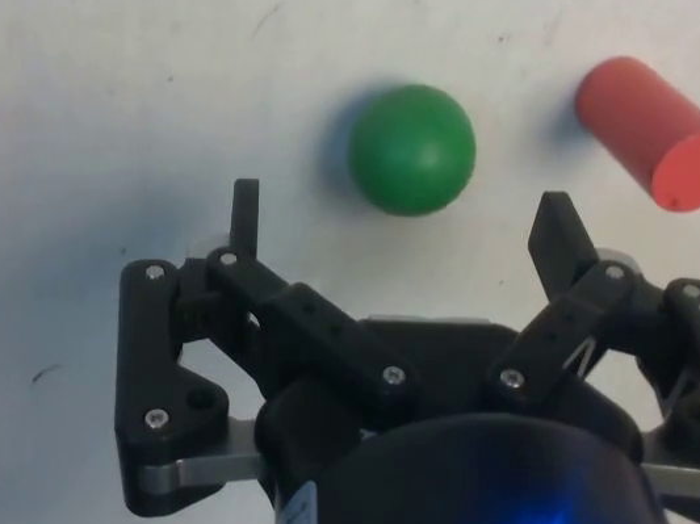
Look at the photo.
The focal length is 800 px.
the green ball at pixel [411, 150] - width	43 mm
the cylinder at pixel [649, 130] z-depth	255 mm
the green ball at pixel [411, 150] camera depth	258 mm
